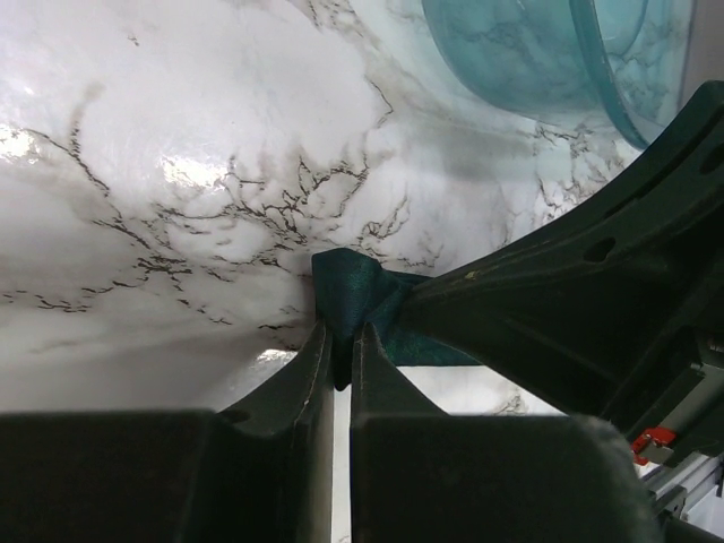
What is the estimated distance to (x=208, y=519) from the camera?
0.03 m

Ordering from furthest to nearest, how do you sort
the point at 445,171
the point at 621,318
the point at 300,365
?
the point at 445,171 → the point at 621,318 → the point at 300,365

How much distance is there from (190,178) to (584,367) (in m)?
0.14

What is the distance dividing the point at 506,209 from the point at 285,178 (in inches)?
5.20

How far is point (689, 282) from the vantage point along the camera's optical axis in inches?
4.34

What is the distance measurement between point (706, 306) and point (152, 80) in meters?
0.15

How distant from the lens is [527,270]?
0.14m

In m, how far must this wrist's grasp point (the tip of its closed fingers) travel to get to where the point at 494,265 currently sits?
0.06

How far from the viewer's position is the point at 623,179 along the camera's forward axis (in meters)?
0.13

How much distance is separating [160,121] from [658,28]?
0.38 m

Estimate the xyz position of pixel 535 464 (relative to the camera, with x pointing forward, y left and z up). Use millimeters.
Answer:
(32, -12, -14)

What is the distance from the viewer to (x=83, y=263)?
0.11m

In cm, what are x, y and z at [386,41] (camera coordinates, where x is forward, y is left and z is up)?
(16.8, -0.8, 9.0)

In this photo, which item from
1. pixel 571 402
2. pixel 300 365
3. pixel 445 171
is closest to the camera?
pixel 300 365

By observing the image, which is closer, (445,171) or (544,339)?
(544,339)

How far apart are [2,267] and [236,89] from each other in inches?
3.08

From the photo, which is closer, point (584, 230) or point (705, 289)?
point (705, 289)

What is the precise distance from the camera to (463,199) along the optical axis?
8.25 inches

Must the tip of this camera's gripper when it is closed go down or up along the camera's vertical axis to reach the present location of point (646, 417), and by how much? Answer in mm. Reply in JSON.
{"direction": "down", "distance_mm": 22}

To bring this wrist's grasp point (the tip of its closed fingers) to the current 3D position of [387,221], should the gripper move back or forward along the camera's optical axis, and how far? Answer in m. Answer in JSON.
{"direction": "forward", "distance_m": 0.031}

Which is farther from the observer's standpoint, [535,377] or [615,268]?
[535,377]

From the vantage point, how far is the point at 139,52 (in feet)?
0.38

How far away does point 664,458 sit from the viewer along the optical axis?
0.13m

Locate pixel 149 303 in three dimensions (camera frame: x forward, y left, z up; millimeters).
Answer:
(126, 61, -8)

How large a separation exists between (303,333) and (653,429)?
0.11m

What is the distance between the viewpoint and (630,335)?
13.0cm

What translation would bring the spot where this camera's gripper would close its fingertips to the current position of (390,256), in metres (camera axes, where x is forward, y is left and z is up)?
(0.035, -0.017, 0.027)
